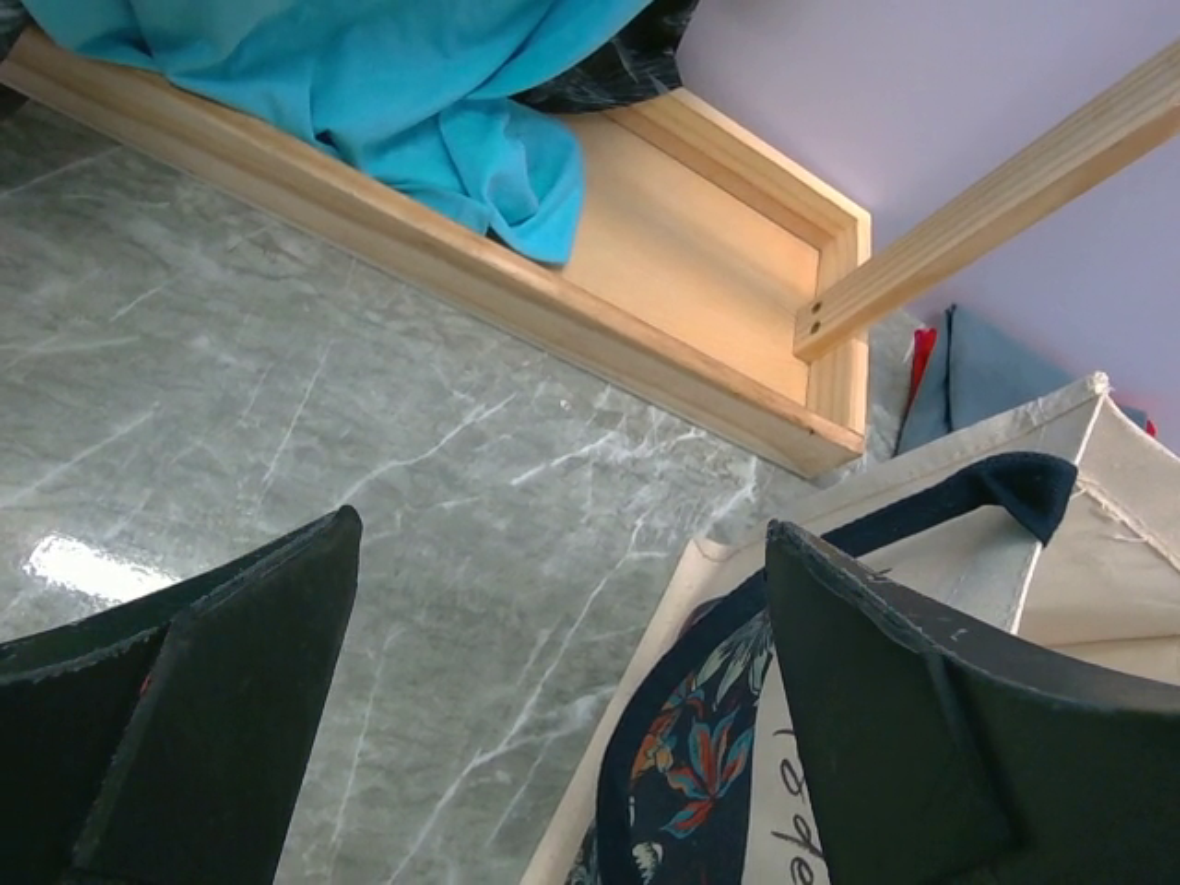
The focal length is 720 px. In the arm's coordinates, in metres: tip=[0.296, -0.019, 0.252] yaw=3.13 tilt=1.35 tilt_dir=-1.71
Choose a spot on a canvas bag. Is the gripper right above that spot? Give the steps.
Canvas bag: at (978, 561)
Spot straight below the gripper: (330, 670)
Gap right in the picture ≈ 0.140 m
Gap up in the picture ≈ 0.015 m
Picture right, in the arm's axes = (cos(yaw), sin(yaw)) = (cos(3.13), sin(3.13)) = (-1.000, 0.012)
Picture up, in the arm's axes = (-sin(yaw), cos(yaw)) = (-0.012, -1.000)
Move = gap right * picture right + gap up * picture up = 0.140 * (-1.000, 0.012) + 0.015 * (-0.012, -1.000) = (-0.140, -0.013) m
New position = tip + move = (0.296, -0.019) + (-0.140, -0.013) = (0.156, -0.032) m
Length of the move = sqrt((-0.140)^2 + (-0.013)^2) = 0.141 m
Lined up (within 0.02 m)? 0.141 >= 0.02, so no
